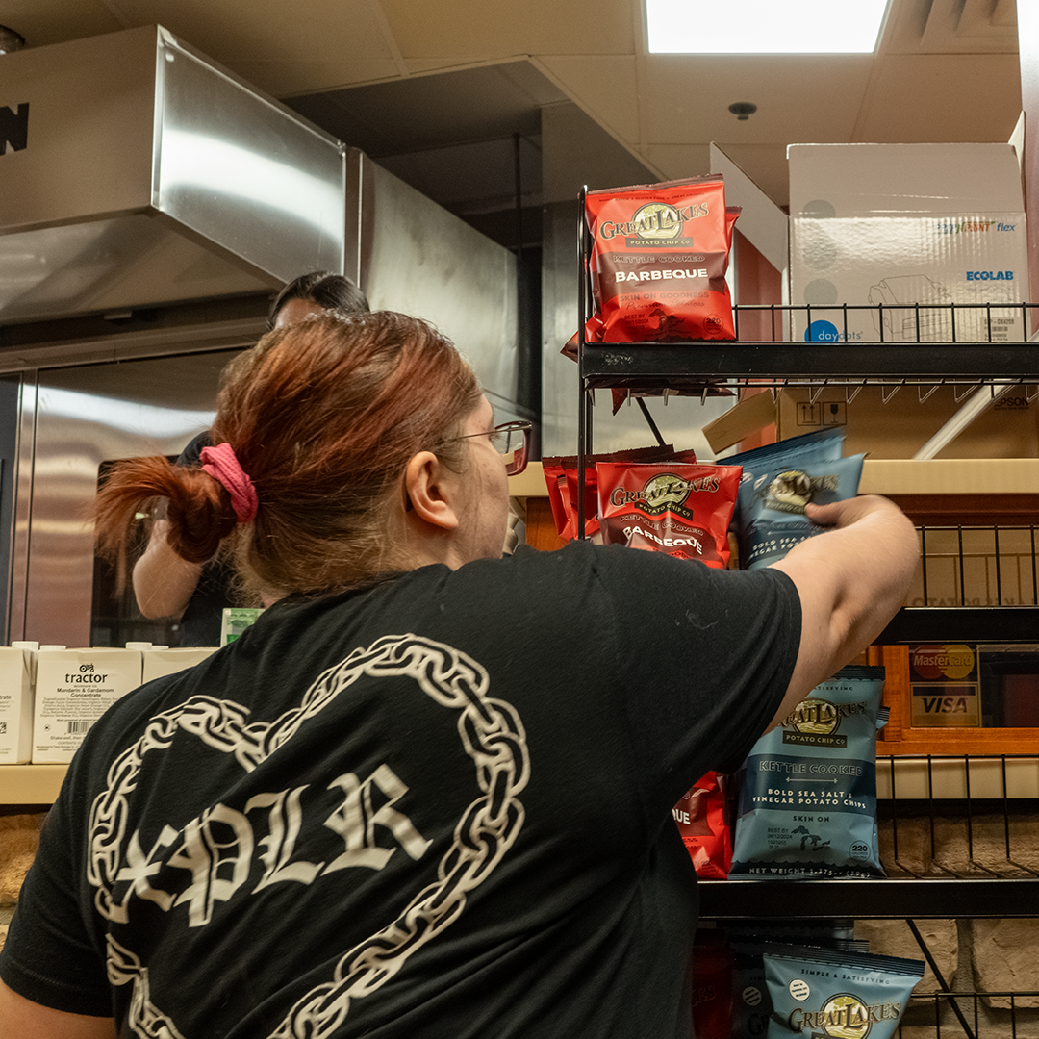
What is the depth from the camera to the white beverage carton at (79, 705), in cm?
163.0
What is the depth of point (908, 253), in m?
1.306
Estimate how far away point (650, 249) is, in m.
1.151
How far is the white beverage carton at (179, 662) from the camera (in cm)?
166.6
